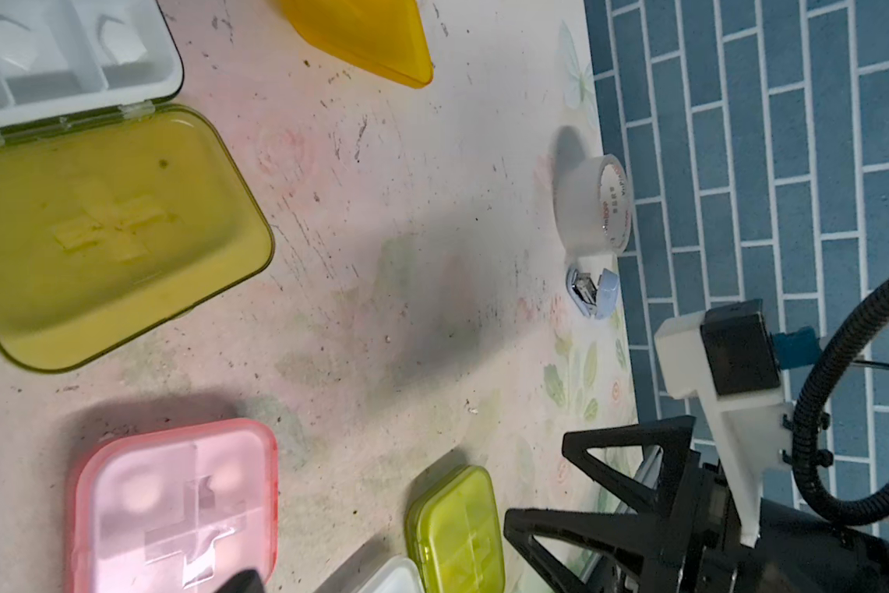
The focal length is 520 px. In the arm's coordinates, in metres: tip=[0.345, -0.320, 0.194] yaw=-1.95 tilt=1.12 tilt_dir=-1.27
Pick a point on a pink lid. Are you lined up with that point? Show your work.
Pink lid: pixel (173, 494)
Spot straight below the gripper: (107, 470)
Gap right in the picture ~ 0.022 m
Gap up in the picture ~ -0.012 m
Picture right, in the arm's axes = (cos(yaw), sin(yaw)) = (cos(-1.95), sin(-1.95)) = (-0.370, -0.929)
Picture up, in the arm's axes = (-sin(yaw), cos(yaw)) = (0.929, -0.370)
Move = gap right * picture right + gap up * picture up = 0.022 * (-0.370, -0.929) + (-0.012) * (0.929, -0.370) = (-0.019, -0.016) m
Target = tip + move = (0.345, -0.320) + (-0.019, -0.016) = (0.326, -0.336) m
Length of the move = sqrt((-0.019)**2 + (-0.016)**2) = 0.025 m
Lined up (within 0.02 m)? 0.025 >= 0.02, so no
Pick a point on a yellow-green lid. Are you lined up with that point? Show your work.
Yellow-green lid: pixel (453, 533)
Spot straight below the gripper: (107, 470)
Gap right in the picture ~ 0.190 m
Gap up in the picture ~ -0.069 m
Picture right, in the arm's axes = (cos(yaw), sin(yaw)) = (cos(-1.95), sin(-1.95)) = (-0.370, -0.929)
Picture up, in the arm's axes = (-sin(yaw), cos(yaw)) = (0.929, -0.370)
Move = gap right * picture right + gap up * picture up = 0.190 * (-0.370, -0.929) + (-0.069) * (0.929, -0.370) = (-0.134, -0.151) m
Target = tip + move = (0.345, -0.320) + (-0.134, -0.151) = (0.211, -0.471) m
Length of the move = sqrt((-0.134)**2 + (-0.151)**2) = 0.202 m
Lined up (within 0.02 m)? 0.202 >= 0.02, so no
